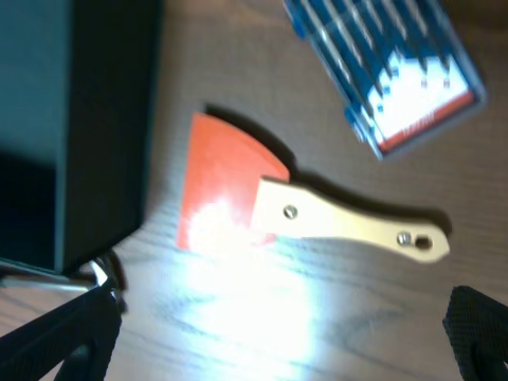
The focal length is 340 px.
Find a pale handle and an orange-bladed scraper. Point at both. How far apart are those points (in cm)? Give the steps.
Pale handle: pixel (293, 213), depth: about 23.1 cm
Orange-bladed scraper: pixel (243, 206), depth: about 23.6 cm
Gap across the image: about 3.4 cm
Depth gap = 23.6 - 23.1 = 0.5 cm
Straight-line distance = sqrt(gap across the image^2 + depth gap^2) = sqrt(3.4^2 + 0.5^2) = 3.4 cm
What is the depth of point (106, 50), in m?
0.185
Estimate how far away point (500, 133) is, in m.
0.214
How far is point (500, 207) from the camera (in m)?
0.224
